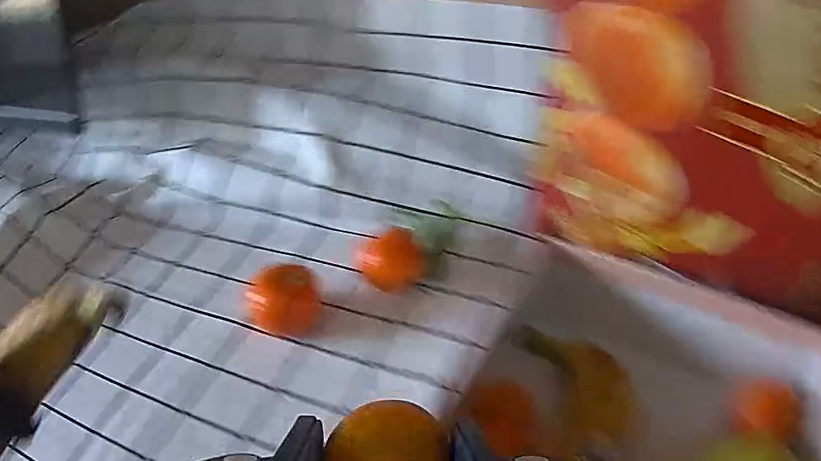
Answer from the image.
Prompt: Suppose a camera move to centre the orange fruit @ (282, 297) is too small. Which side of centre will the orange fruit @ (282, 297) still be on, right or left?
Response: Left.

Prompt: Which half, top or bottom, does the orange fruit @ (282, 297) occupy after the frame is given a three-quarter turn anticlockwise?
Response: Top.

